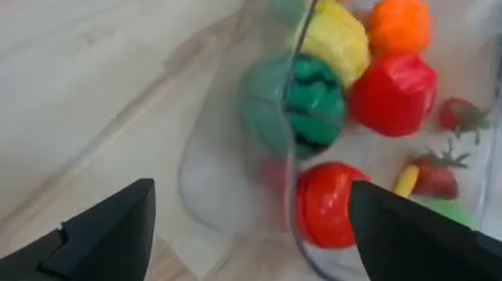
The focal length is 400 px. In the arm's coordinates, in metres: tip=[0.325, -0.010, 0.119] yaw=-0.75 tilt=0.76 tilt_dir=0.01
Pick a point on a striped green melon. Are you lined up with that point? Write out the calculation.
Striped green melon: at (294, 105)
Where the gripper would land if it went straight down: (111, 191)
Gap right in the picture ≈ 0.075 m
Gap up in the picture ≈ 0.044 m
Picture right, in the arm's axes = (cos(yaw), sin(yaw)) = (cos(-0.75), sin(-0.75)) = (0.732, -0.682)
Picture up, in the arm's axes = (-sin(yaw), cos(yaw)) = (0.682, 0.732)
Move = gap right × picture right + gap up × picture up = 0.075 × (0.732, -0.682) + 0.044 × (0.682, 0.732) = (0.085, -0.019) m
Goal = tip + move = (0.325, -0.010) + (0.085, -0.019) = (0.410, -0.029) m
Distance to move = √(0.085² + (-0.019)²) = 0.087 m
Lined up (within 0.02 m)? 0.087 ≥ 0.02, so no
